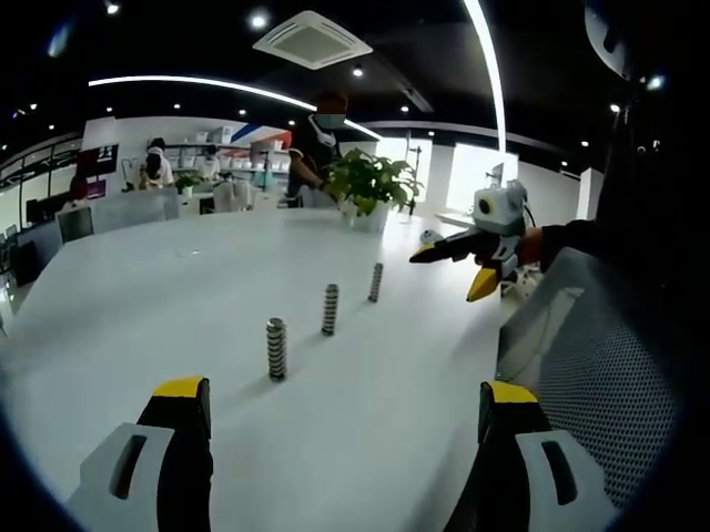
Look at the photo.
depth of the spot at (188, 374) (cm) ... 15.8
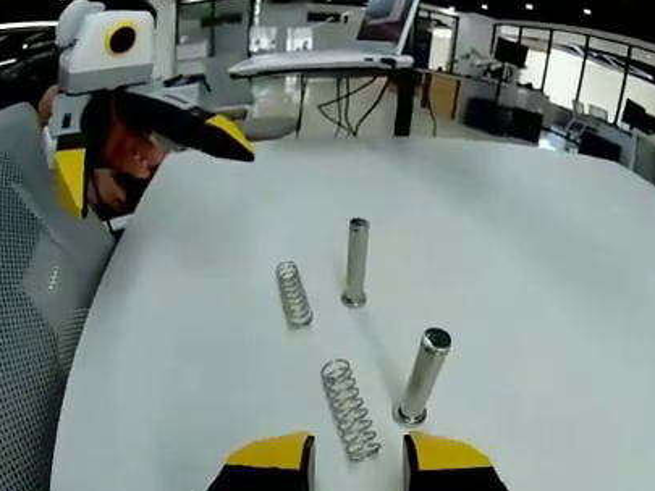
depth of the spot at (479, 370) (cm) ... 17.3
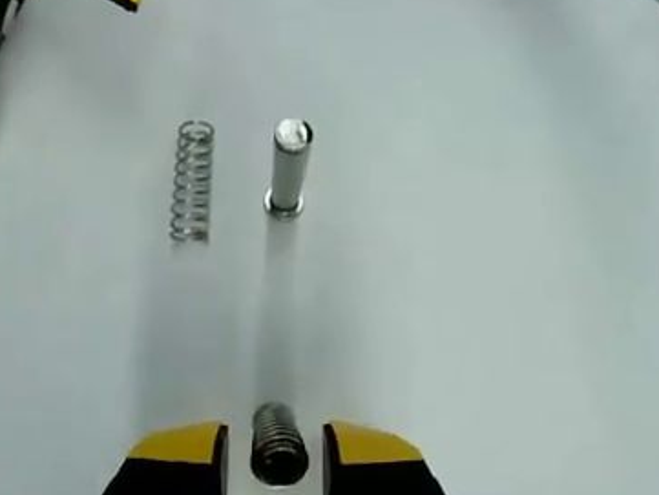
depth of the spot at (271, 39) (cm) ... 19.0
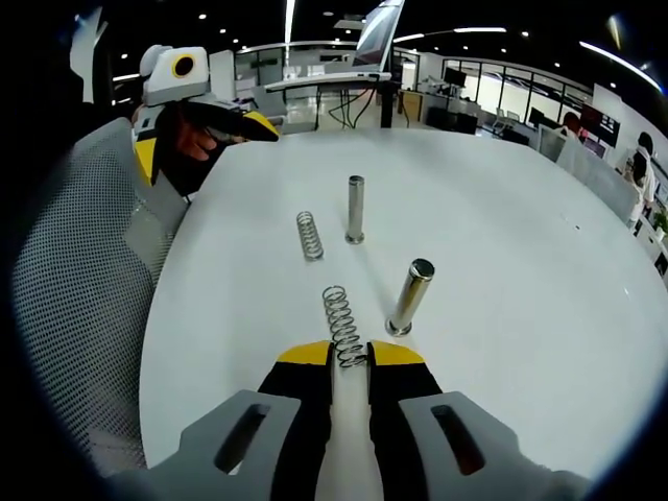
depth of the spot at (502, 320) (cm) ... 12.9
